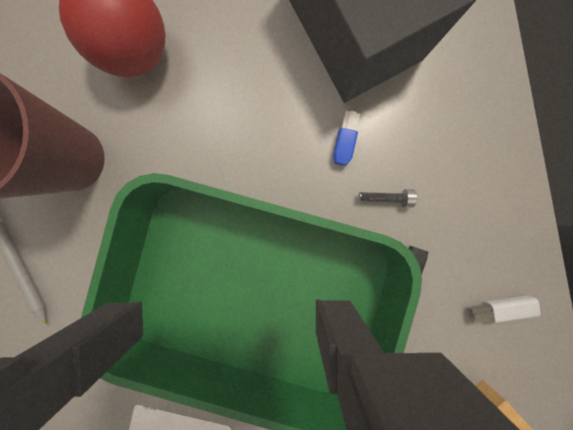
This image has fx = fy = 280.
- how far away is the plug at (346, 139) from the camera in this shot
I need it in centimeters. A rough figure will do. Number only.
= 23
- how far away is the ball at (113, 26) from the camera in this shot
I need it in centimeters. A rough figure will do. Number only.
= 18
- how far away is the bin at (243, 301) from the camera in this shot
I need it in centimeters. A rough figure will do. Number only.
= 24
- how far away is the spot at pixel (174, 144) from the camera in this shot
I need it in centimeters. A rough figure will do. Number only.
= 24
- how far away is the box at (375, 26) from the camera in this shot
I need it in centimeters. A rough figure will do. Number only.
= 17
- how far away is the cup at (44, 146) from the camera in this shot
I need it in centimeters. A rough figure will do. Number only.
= 17
